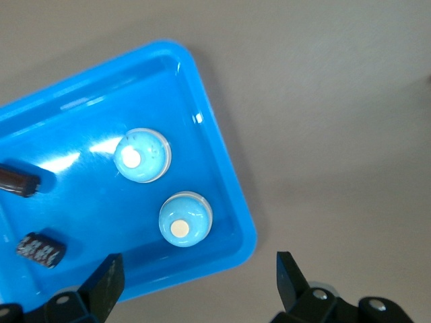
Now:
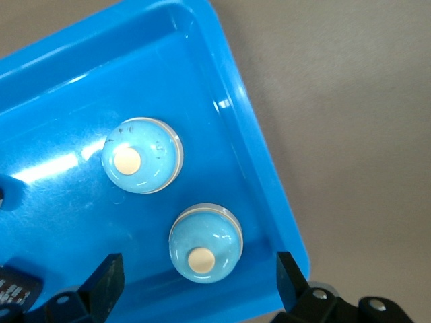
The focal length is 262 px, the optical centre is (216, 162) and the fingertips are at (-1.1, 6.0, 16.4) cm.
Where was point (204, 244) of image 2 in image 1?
[182, 218]
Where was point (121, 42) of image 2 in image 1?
[128, 76]
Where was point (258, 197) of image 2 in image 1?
[222, 188]
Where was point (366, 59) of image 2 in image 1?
[301, 92]
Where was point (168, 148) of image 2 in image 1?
[160, 151]
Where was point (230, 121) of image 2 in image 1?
[203, 133]
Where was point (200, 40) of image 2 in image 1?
[182, 77]
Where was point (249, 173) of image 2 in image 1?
[216, 171]
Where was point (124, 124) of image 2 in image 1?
[130, 133]
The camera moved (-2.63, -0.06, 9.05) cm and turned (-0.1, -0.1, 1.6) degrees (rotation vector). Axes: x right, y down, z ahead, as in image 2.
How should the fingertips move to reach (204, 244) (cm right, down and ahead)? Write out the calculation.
In image 1: (182, 218)
Lens distortion: small
Corrected for the turn = (182, 218) rotated by (0.1, 0.1, -1.6) degrees = (184, 218)
Parallax in y = 218 - 244 = -26 px
Pixels from centre = 218 - 162 = 56 px
Depth = (focal length × move down - pixels from centre × move ahead) / parallax = (262 × (-0.06) - 56 × 9.05) / (-26) = (-15.72 - 506.8) / (-26) = -522.52 / (-26) = 20.1 cm
Right of the camera = (x - centre x) × depth / focal length = (204 - 216) × 20.1 / 262 = -0.9 cm
Down from the camera = (y - centre y) × depth / focal length = (244 - 162) × 20.1 / 262 = 6.3 cm
Offset = (right, down, depth) - fingertips = (-0.9, 6.3, 20.1) - (-1.1, 6.0, 16.4) = (0.2, 0.3, 3.7) cm
Between the fingers? no
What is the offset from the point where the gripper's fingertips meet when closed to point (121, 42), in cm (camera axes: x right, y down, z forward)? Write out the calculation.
In image 1: (128, 76)
Lens distortion: small
Corrected for the turn = (128, 76) rotated by (0.1, 0.1, -1.6) degrees = (126, 78)
Parallax in y = 78 - 42 = 36 px
Pixels from centre = 78 - 162 = -84 px
Depth = (focal length × move down - pixels from centre × move ahead) / parallax = (262 × (-0.06) - (-84) × 9.05) / 36 = (-15.72 - (-760.2)) / 36 = 744.48 / 36 = 20.7 cm
Right of the camera ≈ -7.6 cm
Down from the camera ≈ -9.7 cm
Offset = (right, down, depth) - fingertips = (-7.6, -9.7, 20.7) - (-1.1, 6.0, 16.4) = (-6.5, -15.7, 4.3) cm
Between the fingers? no
